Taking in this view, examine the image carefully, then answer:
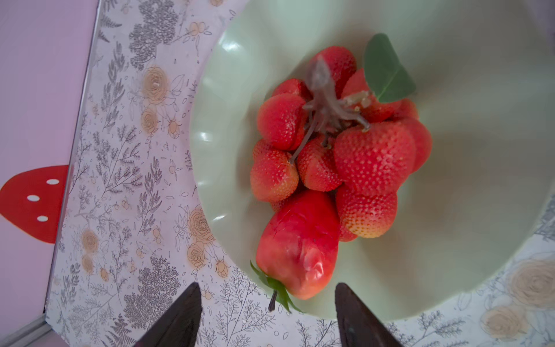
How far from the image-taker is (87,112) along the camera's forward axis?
276 millimetres

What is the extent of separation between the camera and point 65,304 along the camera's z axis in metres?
0.366

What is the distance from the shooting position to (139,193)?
0.882ft

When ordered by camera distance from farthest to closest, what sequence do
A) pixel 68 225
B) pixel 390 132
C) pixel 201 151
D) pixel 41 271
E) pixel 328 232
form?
1. pixel 41 271
2. pixel 68 225
3. pixel 201 151
4. pixel 328 232
5. pixel 390 132

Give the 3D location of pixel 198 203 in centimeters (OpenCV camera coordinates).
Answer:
(-9.0, 2.6, 24.2)

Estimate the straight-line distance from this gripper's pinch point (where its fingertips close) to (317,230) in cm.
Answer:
5.0

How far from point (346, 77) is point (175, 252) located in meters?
0.274

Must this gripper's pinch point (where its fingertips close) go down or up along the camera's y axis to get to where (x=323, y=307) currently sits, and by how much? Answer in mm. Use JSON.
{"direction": "down", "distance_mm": 38}

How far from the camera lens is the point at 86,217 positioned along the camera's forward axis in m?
0.310

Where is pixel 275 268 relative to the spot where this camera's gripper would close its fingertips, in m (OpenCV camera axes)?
(0.005, 0.003, 0.033)

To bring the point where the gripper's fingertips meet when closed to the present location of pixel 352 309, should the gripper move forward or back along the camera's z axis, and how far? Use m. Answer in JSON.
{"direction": "back", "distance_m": 0.020}

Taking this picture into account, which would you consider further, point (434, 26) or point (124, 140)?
point (124, 140)

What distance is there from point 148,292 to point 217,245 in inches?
5.91

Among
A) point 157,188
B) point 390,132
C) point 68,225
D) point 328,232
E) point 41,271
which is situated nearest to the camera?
point 390,132

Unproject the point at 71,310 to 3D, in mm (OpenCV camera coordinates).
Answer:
(-374, 226, 362)

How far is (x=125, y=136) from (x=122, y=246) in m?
0.156

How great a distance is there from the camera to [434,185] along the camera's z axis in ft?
0.472

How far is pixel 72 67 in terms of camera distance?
0.866 feet

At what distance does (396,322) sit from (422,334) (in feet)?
0.077

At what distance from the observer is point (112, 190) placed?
28.4cm

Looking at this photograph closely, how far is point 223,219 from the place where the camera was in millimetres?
177

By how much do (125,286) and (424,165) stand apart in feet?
1.363

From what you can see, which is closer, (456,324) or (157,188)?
(456,324)

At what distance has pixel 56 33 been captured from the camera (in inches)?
9.38

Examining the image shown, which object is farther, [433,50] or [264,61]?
[264,61]

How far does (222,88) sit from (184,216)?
166mm

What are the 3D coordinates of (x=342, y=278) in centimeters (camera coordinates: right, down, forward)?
(5.9, 7.4, 15.8)
